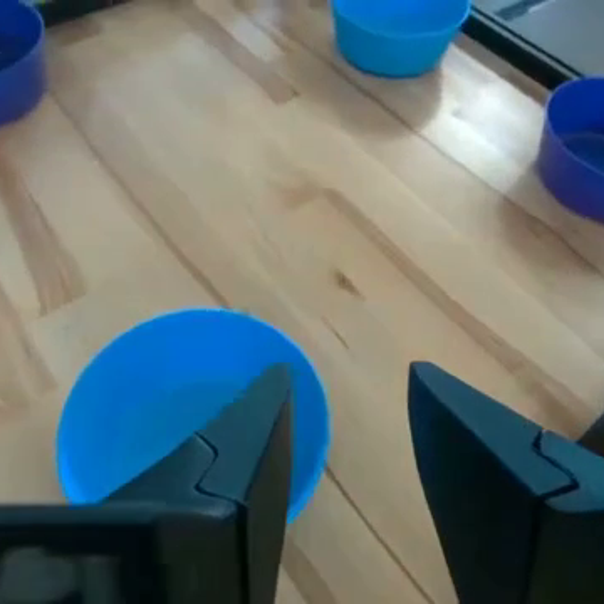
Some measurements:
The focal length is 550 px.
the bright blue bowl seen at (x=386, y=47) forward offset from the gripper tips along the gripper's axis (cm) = 38.6
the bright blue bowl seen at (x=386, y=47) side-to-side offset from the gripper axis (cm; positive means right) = 5.1
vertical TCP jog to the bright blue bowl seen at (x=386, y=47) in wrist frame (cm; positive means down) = -9.1
